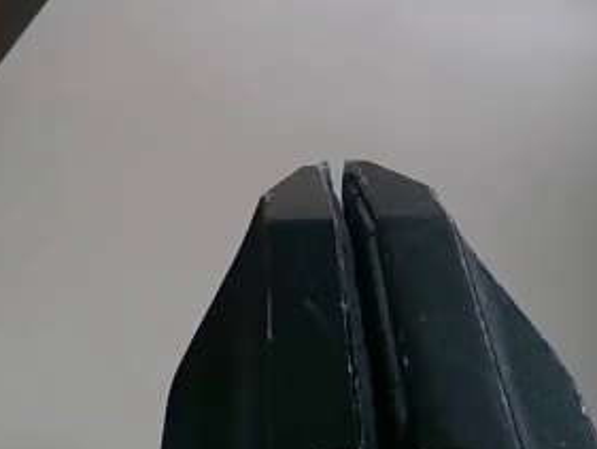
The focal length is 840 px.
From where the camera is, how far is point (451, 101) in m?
0.230

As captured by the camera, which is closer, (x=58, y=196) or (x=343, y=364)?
(x=343, y=364)

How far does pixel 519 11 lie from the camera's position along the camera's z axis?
0.268 meters

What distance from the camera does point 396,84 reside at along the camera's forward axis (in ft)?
0.762

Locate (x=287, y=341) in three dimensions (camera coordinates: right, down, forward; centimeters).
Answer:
(-0.1, 0.9, 6.9)

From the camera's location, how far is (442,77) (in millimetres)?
237

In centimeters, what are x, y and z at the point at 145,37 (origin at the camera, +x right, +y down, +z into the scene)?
(-4.4, -5.4, 23.8)

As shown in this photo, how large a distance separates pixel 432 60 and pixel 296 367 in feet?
0.622

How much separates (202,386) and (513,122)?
0.175m

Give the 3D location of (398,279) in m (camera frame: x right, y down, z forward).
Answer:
(0.008, 0.005, 0.073)

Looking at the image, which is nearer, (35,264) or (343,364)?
(343,364)

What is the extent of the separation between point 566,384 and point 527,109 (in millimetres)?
172

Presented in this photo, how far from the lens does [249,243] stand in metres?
0.080

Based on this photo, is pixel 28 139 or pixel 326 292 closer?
pixel 326 292

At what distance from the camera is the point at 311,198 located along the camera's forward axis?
0.285 feet

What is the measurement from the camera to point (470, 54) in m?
0.246

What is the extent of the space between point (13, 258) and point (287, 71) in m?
0.094

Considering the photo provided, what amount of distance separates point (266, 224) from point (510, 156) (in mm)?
147

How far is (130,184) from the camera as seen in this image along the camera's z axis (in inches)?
7.74

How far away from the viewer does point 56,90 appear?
0.218m

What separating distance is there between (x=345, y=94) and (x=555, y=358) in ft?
0.532
